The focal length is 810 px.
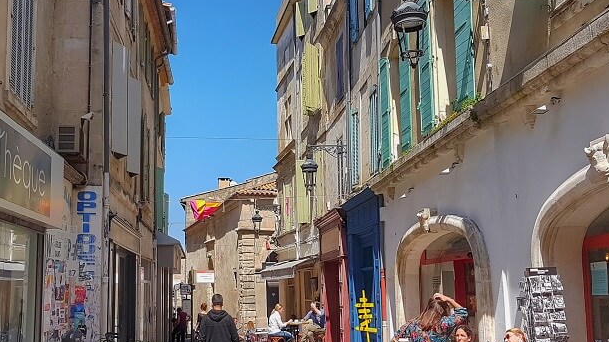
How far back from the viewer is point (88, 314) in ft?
41.1

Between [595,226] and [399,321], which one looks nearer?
[595,226]

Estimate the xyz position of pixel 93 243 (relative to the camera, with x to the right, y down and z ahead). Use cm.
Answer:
(-332, 114, 1258)

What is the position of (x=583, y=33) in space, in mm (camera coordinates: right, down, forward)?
(2276, -1124, 6688)

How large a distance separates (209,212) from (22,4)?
32160 mm

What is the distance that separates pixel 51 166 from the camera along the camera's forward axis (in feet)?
33.2

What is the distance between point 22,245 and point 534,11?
257 inches

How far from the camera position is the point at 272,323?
67.7ft

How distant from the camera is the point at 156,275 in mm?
25459

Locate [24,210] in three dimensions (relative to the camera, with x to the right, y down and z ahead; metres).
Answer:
(-3.03, 0.43, 8.63)

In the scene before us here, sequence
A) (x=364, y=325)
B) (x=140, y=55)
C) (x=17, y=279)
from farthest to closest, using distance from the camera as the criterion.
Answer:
(x=140, y=55) > (x=364, y=325) > (x=17, y=279)

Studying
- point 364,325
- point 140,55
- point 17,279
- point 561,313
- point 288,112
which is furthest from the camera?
point 288,112

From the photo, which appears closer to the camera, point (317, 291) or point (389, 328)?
point (389, 328)

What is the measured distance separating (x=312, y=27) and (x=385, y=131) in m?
11.0

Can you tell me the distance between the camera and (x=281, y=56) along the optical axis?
3234cm

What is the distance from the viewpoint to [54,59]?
12.4m

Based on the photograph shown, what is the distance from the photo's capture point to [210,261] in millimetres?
42732

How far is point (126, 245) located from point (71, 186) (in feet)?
15.7

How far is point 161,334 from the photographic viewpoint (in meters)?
26.7

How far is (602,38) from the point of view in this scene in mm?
6362

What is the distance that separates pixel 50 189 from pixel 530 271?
19.4 feet

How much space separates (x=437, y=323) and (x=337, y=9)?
13575mm
